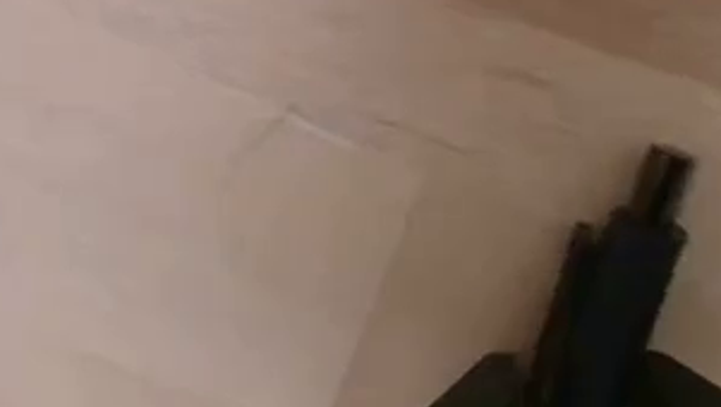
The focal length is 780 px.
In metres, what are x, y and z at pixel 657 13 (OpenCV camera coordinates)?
(0.033, -0.021, 0.082)

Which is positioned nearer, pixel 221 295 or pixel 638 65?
pixel 638 65

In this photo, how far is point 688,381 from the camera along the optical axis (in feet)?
0.287

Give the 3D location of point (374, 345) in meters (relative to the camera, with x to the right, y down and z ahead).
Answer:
(0.002, 0.019, 0.102)

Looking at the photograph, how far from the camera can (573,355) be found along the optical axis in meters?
0.091

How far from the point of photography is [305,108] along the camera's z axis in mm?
95

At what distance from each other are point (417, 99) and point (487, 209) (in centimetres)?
1.5

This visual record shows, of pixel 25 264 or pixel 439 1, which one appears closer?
pixel 439 1

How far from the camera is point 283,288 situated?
102mm

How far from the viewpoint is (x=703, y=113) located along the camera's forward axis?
0.275ft

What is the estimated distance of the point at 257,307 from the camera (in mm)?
104

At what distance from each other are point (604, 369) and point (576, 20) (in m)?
0.041

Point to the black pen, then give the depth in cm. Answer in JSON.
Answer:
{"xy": [597, 377], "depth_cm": 9.0}

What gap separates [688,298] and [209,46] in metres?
0.065

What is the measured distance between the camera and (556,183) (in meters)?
0.090

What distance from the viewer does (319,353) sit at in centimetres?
10.4
